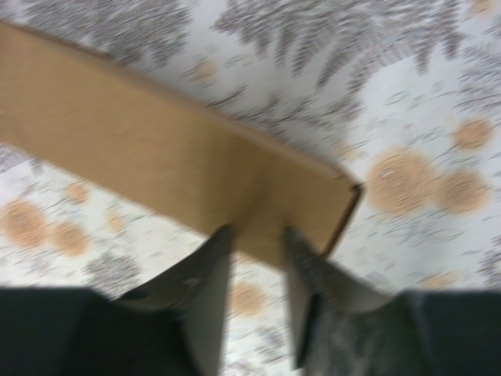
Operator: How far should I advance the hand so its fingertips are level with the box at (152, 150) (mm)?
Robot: roughly 29 millimeters
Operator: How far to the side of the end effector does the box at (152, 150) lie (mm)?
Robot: left by 47 millimeters
